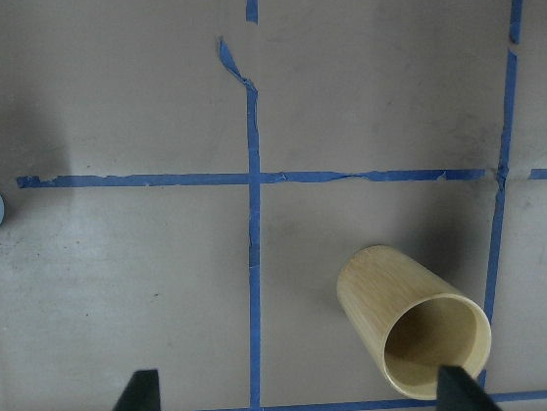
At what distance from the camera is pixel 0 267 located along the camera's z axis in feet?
1.342

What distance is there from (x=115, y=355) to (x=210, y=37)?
0.309 m

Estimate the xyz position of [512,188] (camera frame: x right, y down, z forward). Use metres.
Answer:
(0.232, -0.016, 0.444)

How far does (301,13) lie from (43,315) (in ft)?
1.188

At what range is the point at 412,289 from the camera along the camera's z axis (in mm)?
342

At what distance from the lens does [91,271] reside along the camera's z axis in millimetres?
417

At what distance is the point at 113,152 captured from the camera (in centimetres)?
40.1

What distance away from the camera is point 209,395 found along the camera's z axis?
451 mm

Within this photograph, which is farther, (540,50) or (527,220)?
(527,220)

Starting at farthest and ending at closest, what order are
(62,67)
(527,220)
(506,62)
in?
(527,220), (506,62), (62,67)

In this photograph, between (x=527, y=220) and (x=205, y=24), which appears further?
(x=527, y=220)

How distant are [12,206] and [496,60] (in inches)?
18.05

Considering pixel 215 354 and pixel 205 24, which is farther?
pixel 215 354

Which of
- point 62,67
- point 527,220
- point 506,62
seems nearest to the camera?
point 62,67

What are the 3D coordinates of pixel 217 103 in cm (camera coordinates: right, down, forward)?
(-5.0, -9.0, 40.2)

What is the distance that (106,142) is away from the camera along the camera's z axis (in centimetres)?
39.9

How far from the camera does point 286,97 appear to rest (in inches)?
16.01

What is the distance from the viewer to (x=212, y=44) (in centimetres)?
39.2

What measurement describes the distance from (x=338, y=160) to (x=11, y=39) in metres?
0.301

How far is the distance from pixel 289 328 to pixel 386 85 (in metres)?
0.248

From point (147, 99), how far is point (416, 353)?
317mm

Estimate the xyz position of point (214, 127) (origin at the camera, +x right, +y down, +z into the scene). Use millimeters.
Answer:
(-53, -70, 405)

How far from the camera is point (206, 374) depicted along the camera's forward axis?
447 mm
